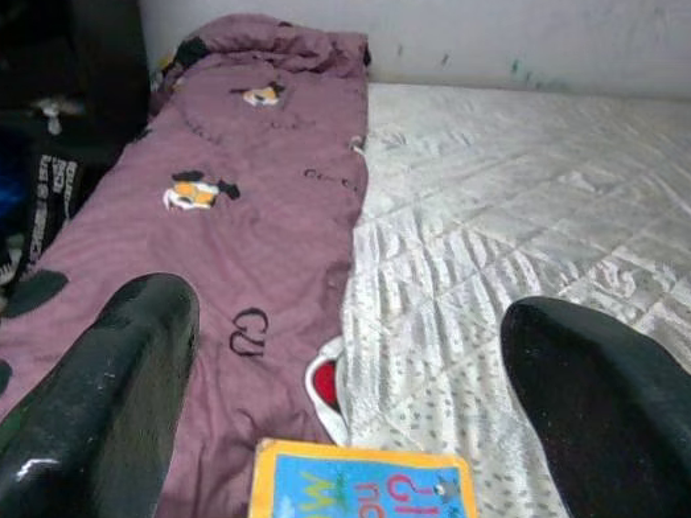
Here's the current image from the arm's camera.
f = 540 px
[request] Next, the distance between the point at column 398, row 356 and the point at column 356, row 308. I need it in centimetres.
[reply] 8.5 cm
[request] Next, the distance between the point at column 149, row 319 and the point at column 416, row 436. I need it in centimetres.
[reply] 45.1 cm
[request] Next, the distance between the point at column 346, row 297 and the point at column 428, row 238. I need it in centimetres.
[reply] 20.3 cm
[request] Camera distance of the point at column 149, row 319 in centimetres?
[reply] 7.8 cm
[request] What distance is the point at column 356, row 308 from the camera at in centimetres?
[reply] 63.8 cm
